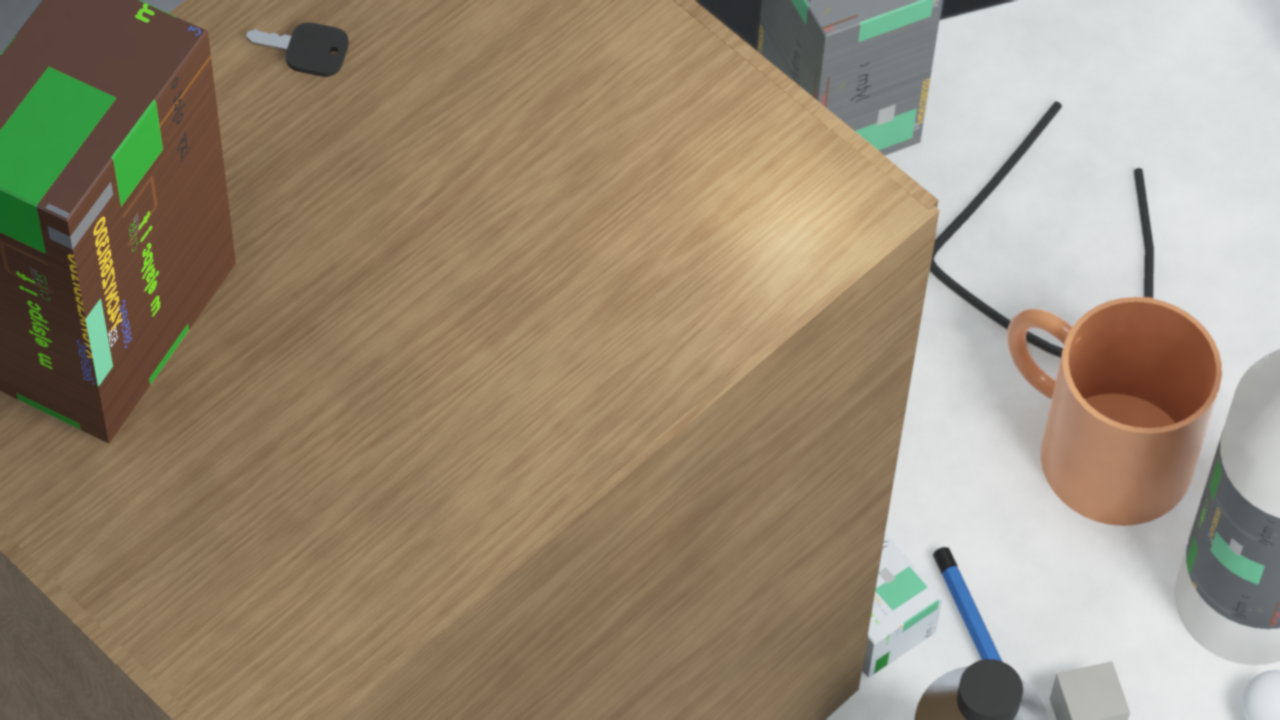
Calculate the distance from the mug at [1129, 385] to the key at [308, 47]. Answer in feet. Just the number. -> 2.0
Which has the larger distance to the camera, the key at [308, 47] or the point at [1210, 601]? -> point at [1210, 601]
Of the mug at [1129, 385] and the point at [959, 5], which is a longer way from the camera? -> point at [959, 5]
If I'm looking through this camera, how far away is the point at [411, 223]? Answer in feet. Just the number. -> 5.0
I need to know which of the point at [1121, 513] and the point at [951, 3] is farther from the camera. -> point at [951, 3]
How far into the scene is the point at [516, 122], counting from the camera? Answer in feet. Just the number. -> 5.1
The point at [838, 511]: less than 8 feet from camera? -> yes
How much distance lies between the point at [1210, 601] and the point at [516, 122], point to point? Answer in feet. Just the number. -> 1.7
